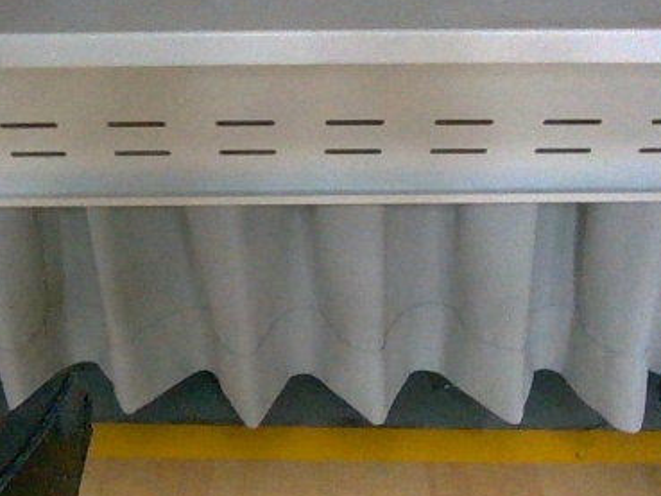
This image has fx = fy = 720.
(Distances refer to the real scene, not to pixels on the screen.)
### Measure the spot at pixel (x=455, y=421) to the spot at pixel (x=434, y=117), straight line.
36.7 centimetres or so.

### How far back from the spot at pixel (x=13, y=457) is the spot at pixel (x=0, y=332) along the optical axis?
Just about 58.7 centimetres.

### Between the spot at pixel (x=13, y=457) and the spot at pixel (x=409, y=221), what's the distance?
Approximately 66.2 centimetres.

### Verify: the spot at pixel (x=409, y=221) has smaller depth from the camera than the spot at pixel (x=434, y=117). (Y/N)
N.

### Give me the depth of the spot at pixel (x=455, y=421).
Maybe 80.3 centimetres.

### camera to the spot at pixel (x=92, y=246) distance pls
The spot at pixel (x=92, y=246) sits about 72.6 centimetres away.

